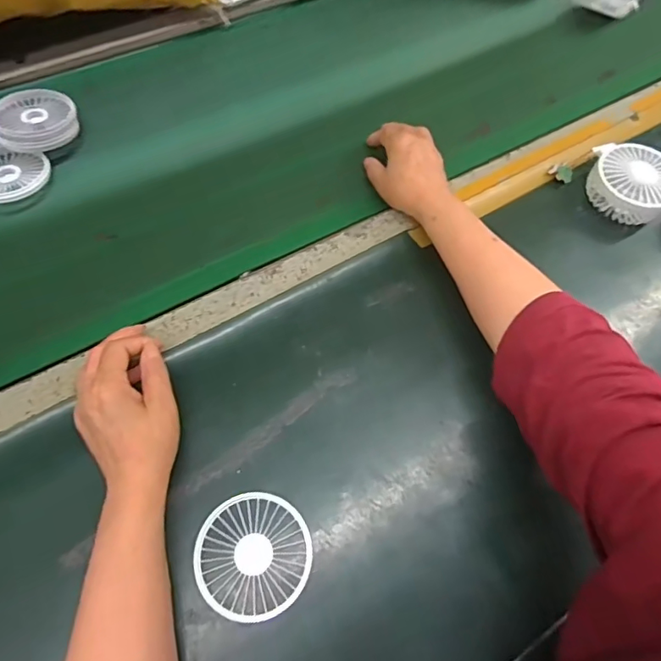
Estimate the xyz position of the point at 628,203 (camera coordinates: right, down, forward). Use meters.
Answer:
(0.311, -0.133, 0.528)

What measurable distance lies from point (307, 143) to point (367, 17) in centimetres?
20.2

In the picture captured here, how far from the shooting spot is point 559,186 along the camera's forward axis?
1.885 ft

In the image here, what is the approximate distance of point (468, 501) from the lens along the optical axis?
1.420ft

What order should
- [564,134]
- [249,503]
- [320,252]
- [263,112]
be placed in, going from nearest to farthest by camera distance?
[249,503] → [320,252] → [564,134] → [263,112]

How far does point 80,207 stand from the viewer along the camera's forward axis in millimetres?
577

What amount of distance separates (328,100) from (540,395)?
0.530 meters

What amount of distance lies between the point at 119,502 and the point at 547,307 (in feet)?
1.168

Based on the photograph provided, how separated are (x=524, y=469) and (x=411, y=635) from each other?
0.161 m

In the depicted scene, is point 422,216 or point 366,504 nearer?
point 366,504

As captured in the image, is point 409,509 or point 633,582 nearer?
point 633,582

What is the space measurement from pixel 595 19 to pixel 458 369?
604 millimetres

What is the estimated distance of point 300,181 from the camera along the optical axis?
727 millimetres

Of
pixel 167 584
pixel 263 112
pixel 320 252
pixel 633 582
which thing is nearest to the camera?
pixel 633 582

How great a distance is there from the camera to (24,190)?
0.547 metres

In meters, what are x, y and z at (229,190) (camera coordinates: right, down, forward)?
(-0.140, -0.195, 0.691)

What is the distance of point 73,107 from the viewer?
0.586 m

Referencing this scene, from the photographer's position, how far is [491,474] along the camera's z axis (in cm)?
43.9

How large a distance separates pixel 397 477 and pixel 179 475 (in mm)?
185

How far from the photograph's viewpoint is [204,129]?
669mm

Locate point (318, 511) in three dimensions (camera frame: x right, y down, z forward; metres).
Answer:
(-0.010, 0.148, 0.420)

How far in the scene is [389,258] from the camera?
0.527m

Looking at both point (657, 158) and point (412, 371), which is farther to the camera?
point (657, 158)
